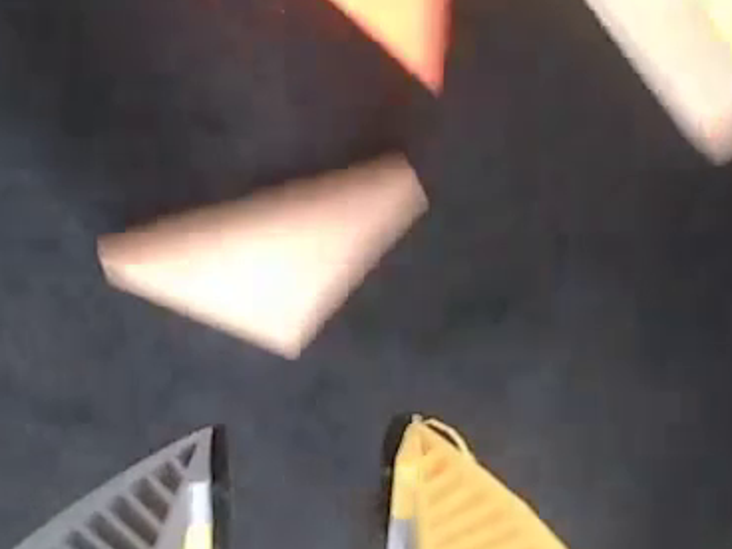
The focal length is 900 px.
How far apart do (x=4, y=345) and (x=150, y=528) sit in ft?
0.173

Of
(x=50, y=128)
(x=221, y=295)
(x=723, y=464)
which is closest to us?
(x=50, y=128)

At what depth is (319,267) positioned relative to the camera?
14.9cm

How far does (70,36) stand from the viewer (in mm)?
117

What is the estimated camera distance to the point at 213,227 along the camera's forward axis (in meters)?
0.139

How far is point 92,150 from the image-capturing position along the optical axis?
0.126m

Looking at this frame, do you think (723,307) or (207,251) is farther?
(723,307)

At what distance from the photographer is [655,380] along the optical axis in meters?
0.189

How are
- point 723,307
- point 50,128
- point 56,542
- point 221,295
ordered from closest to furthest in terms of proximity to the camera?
point 56,542 → point 50,128 → point 221,295 → point 723,307

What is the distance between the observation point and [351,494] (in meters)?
0.181

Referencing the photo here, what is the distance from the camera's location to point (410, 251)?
0.153 meters

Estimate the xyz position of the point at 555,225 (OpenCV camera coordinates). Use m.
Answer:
(0.032, -0.008, 0.158)

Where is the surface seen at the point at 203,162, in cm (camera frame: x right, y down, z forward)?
(-2.4, -1.7, 13.2)

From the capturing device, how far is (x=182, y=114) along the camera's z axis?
127 millimetres

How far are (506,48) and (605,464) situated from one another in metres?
0.101

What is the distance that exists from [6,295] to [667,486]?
0.491 feet

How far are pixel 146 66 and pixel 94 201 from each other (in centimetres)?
2.2

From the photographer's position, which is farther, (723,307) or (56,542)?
(723,307)

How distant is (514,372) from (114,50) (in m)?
0.096

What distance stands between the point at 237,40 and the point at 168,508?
63 mm

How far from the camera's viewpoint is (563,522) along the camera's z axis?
0.206 metres

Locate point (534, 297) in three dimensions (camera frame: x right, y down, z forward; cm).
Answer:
(3.0, 0.4, 16.6)

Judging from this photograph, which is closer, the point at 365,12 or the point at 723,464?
the point at 365,12
